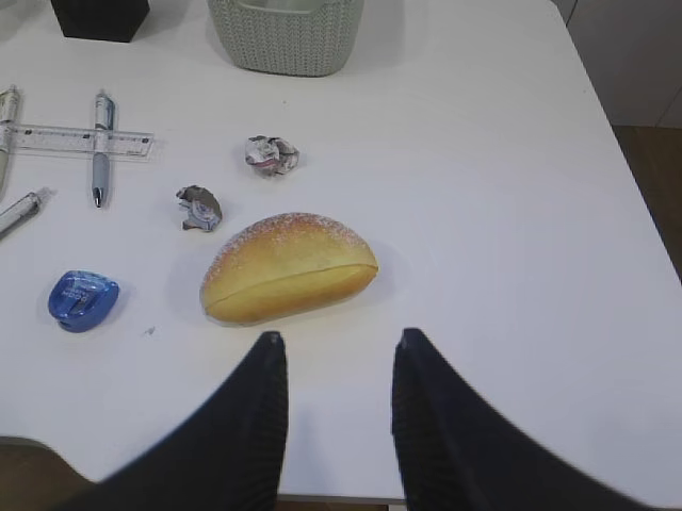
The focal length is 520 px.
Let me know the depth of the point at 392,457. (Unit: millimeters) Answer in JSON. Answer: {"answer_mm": 318}
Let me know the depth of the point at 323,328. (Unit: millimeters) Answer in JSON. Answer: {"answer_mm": 367}
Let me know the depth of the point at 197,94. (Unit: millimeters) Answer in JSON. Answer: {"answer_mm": 517}
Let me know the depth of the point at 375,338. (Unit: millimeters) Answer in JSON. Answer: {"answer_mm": 365}
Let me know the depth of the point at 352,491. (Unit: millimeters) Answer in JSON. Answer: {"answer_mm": 305}
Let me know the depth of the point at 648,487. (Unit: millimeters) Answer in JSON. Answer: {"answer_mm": 315}
